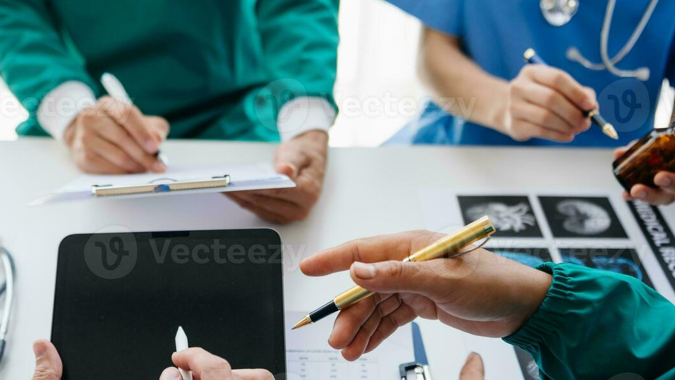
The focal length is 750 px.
- distance from the clipboard at (x=170, y=182) to the black tablet at (x=130, y=362)?
- roughly 19.3cm
- What distance separates the black tablet from the camera?
- 59.4cm.
- Tell me the distance from the camera to the clipboard at (x=170, y=182).
- About 70.6cm.
- The spot at (x=667, y=209) or the spot at (x=18, y=323): which one is farther away from the camera?
- The more distant is the spot at (x=667, y=209).
- I'd like to know which is nearer the camera: the spot at (x=631, y=366) or the spot at (x=313, y=220).
- It looks like the spot at (x=631, y=366) is nearer.
- Checking: how far is the spot at (x=631, y=366) from the spot at (x=667, y=209)?
- I'd say 30.6cm.
- Estimate the distance that separates the spot at (x=313, y=220) and the spot at (x=18, y=323).
- ~30.3cm
